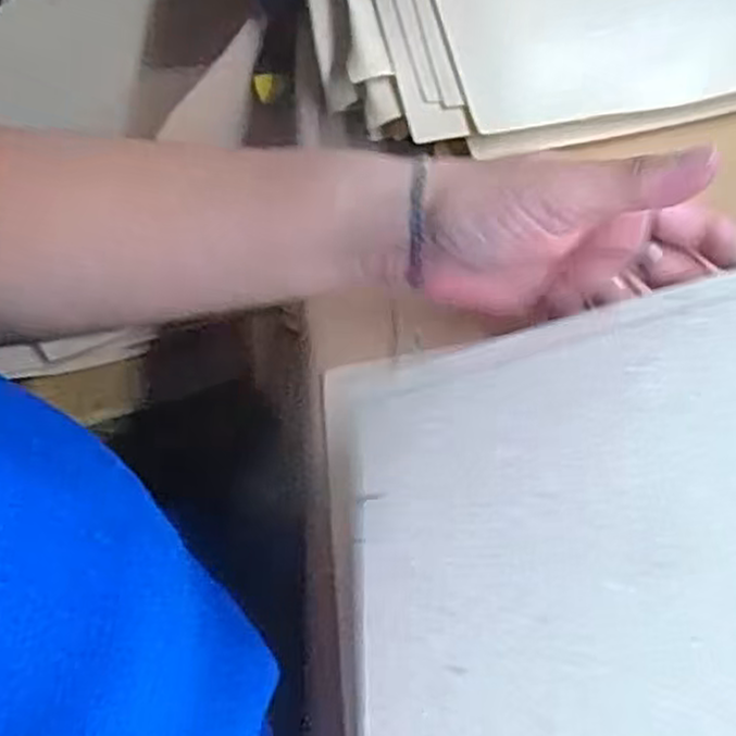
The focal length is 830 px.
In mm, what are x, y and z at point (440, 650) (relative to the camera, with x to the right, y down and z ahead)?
(24, 88, 266)

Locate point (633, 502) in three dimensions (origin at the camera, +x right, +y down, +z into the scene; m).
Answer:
(0.087, 0.044, 0.265)

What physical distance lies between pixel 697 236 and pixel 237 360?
18.55 inches

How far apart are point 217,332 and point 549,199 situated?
462 millimetres

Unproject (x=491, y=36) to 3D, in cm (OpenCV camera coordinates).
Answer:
(7.2, -19.4, 46.4)

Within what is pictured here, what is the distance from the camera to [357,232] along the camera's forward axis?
30.5 centimetres

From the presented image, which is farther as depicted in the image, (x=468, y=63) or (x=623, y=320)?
(x=468, y=63)

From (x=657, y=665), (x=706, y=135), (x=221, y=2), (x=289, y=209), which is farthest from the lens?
(x=221, y=2)

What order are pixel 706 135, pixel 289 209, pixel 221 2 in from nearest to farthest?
pixel 289 209 → pixel 706 135 → pixel 221 2

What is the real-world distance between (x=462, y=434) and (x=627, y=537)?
0.224 ft

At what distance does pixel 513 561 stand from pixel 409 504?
4.3 cm

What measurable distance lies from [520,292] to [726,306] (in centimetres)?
8.0

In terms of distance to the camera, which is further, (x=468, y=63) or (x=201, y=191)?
(x=468, y=63)

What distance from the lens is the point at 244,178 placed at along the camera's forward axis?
31.4 centimetres

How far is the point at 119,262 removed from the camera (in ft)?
1.106

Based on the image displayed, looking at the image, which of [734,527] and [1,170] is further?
[1,170]

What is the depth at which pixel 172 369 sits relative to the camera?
27.78 inches

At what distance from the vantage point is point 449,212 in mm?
280

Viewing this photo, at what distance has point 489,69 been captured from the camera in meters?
0.480

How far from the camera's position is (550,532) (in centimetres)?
27.0

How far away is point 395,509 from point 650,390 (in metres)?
0.098

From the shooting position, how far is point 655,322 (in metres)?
0.284

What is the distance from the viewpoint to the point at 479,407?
299 millimetres
